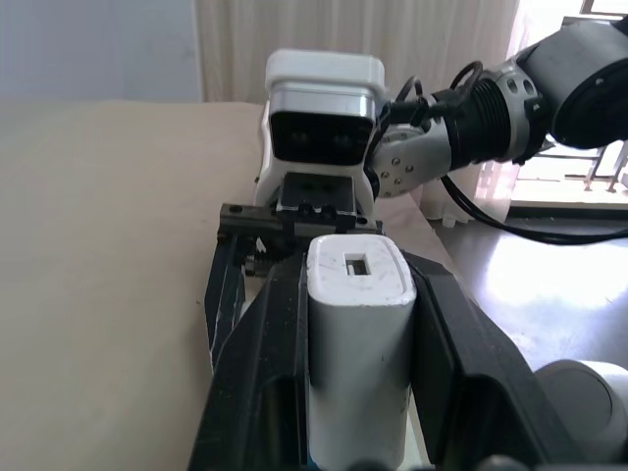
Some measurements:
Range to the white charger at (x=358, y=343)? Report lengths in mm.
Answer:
76
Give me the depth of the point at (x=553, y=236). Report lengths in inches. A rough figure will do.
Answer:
11
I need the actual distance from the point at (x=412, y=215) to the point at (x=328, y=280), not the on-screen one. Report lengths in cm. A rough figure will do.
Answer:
25
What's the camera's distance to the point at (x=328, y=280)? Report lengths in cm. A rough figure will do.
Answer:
8
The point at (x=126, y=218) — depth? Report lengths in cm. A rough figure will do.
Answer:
29
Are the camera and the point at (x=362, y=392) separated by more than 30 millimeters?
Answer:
Yes
